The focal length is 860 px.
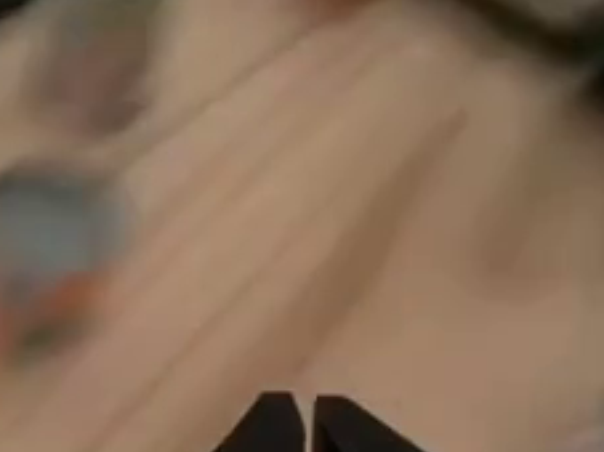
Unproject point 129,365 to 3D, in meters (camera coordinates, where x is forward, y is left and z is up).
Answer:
(0.382, 0.079, -0.063)

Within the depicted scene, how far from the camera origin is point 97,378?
37.1 cm

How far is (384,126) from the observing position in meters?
0.576

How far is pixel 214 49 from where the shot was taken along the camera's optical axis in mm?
572

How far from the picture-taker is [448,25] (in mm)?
701

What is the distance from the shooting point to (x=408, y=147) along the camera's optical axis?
570 millimetres

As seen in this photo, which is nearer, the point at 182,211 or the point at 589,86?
the point at 182,211

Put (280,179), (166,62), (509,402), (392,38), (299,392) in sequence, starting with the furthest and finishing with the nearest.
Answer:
(392,38)
(166,62)
(280,179)
(509,402)
(299,392)

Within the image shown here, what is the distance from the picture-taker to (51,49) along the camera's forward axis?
46.5 centimetres

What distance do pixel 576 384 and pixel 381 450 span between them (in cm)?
41.3

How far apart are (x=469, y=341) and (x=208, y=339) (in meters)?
0.146

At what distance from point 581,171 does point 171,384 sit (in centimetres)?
36.2

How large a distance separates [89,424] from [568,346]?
0.897 ft

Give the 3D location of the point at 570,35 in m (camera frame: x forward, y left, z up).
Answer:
(0.725, -0.215, 0.152)

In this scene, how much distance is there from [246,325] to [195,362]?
37 millimetres

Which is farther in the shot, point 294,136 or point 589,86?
point 589,86

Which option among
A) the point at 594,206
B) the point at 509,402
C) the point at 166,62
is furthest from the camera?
the point at 594,206

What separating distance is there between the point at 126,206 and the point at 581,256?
285 mm

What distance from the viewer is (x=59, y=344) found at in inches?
14.77

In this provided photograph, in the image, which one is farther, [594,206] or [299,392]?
[594,206]

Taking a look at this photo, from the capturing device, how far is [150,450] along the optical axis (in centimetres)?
35.7

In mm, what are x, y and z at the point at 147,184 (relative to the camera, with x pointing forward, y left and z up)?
(465, 84, 22)

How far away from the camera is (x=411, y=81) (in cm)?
62.6
